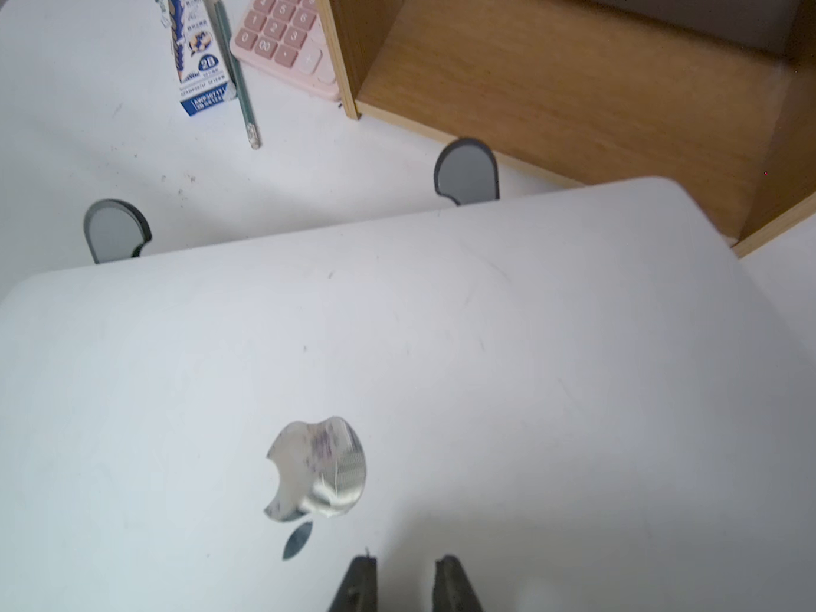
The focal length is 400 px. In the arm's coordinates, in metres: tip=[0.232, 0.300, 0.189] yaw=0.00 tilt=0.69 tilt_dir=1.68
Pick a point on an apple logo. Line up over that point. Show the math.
Apple logo: at (317, 469)
Going straight down, the gripper lands at: (403, 561)
Error right in the picture ≈ -0.028 m
Error up in the picture ≈ 0.022 m
Picture right, in the arm's axes = (cos(yaw), sin(yaw)) = (cos(0.00), sin(0.00)) = (1.000, 0.000)
Picture up, in the arm's axes = (-sin(yaw), cos(yaw)) = (0.000, 1.000)
Move = error right × picture right + error up × picture up = -0.028 × (1.000, 0.000) + 0.022 × (0.000, 1.000) = (-0.028, 0.022) m
New position = tip + move = (0.232, 0.300) + (-0.028, 0.022) = (0.204, 0.322) m
Distance to move = √((-0.028)² + 0.022²) = 0.036 m
Lined up before moving (within 0.02 m)? 0.036 ≥ 0.02, so no
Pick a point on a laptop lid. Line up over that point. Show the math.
Laptop lid: at (438, 343)
Going straight down, the gripper lands at: (403, 561)
Error right in the picture ≈ 0.011 m
Error up in the picture ≈ 0.062 m
Picture right, in the arm's axes = (cos(yaw), sin(yaw)) = (cos(0.00), sin(0.00)) = (1.000, 0.000)
Picture up, in the arm's axes = (-sin(yaw), cos(yaw)) = (0.000, 1.000)
Move = error right × picture right + error up × picture up = 0.011 × (1.000, 0.000) + 0.062 × (0.000, 1.000) = (0.011, 0.062) m
New position = tip + move = (0.232, 0.300) + (0.011, 0.062) = (0.243, 0.362) m
Distance to move = √(0.011² + 0.062²) = 0.063 m
Lined up before moving (within 0.02 m)? 0.063 ≥ 0.02, so no
